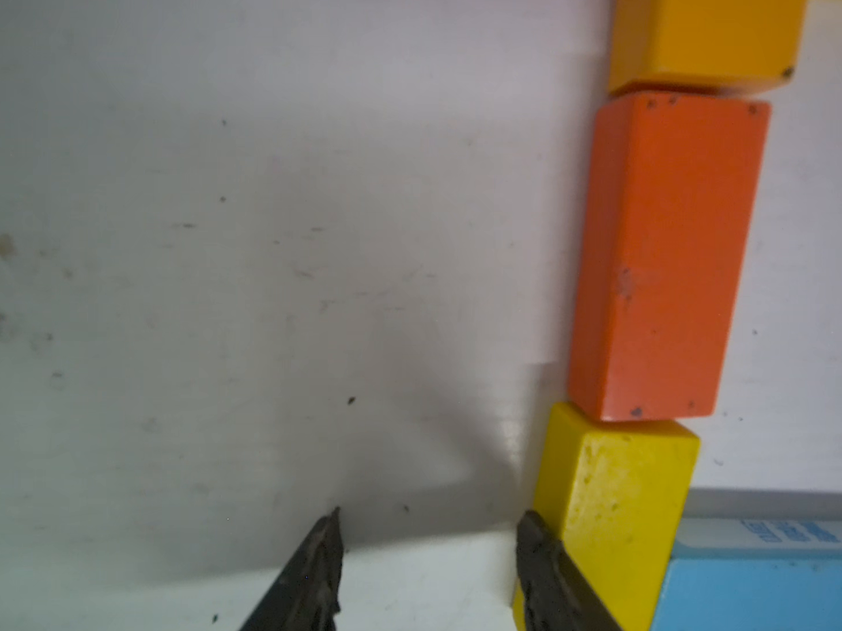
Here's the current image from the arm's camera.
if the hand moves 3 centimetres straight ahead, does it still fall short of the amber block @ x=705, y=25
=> no
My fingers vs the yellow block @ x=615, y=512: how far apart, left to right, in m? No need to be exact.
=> 0.04 metres right.
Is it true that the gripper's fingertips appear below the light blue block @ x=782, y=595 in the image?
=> No.
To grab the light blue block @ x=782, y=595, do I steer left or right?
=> Going by the photo, right.
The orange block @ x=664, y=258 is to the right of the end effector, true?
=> yes
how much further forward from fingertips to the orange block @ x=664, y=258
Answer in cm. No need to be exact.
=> Around 1 centimetre forward.
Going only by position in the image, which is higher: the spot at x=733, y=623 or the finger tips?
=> In the image, the finger tips appear higher than the spot at x=733, y=623.
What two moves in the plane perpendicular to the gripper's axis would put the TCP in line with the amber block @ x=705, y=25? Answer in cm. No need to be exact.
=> It's 5 centimetres right and 10 centimetres up.
